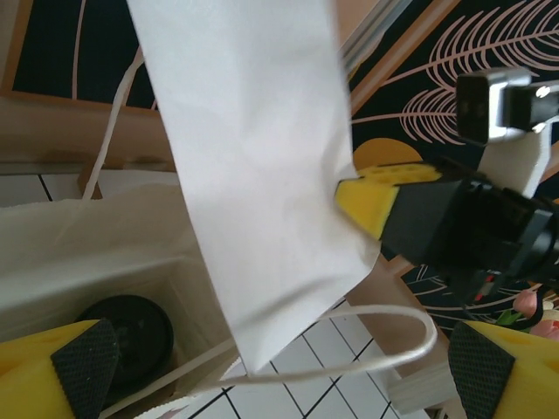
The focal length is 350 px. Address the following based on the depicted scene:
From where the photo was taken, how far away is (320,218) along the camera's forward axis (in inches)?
8.66

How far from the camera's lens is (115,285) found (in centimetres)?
32.2

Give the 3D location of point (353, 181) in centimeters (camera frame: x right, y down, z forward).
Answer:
(4.8, -1.9, 21.9)

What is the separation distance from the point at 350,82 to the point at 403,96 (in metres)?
0.13

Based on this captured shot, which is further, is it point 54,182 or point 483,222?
point 54,182

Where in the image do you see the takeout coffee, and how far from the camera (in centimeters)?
[132,336], 30.0 centimeters

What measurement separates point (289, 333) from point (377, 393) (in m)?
0.56

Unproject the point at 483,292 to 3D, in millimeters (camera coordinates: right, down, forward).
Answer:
(122, 48, 203)

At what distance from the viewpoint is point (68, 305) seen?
0.958ft

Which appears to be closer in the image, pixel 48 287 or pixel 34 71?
pixel 48 287

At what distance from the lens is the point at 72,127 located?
1.702 ft

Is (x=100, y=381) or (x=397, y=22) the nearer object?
(x=100, y=381)

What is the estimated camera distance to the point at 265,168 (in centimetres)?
19.4

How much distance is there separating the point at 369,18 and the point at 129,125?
1.754 ft

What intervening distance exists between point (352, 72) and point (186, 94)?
0.71 m

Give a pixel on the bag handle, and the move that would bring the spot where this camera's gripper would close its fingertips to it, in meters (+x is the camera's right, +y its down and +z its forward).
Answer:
[384,336], offset (0.244, 0.253, 0.696)

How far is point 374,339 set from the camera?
760mm

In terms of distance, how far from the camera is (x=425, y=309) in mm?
750

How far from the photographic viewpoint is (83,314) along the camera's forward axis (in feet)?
0.97
